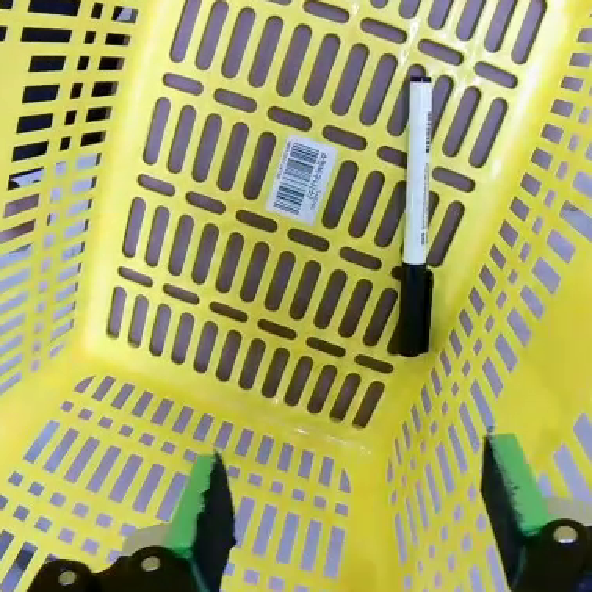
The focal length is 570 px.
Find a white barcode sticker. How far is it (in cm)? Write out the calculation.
Pixel: (299, 177)
Opposite edges: (289, 216), (314, 142)
Size in pixels = √((314 − 289)² + (216 − 142)²) = 78 px
True size ≈ 3.8 cm
Distance from the camera = focal length × true size / size in pixels = 570 × 3.8 / 78 = 27.8 cm
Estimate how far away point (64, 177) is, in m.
0.238
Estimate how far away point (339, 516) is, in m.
0.280
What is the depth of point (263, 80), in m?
0.253
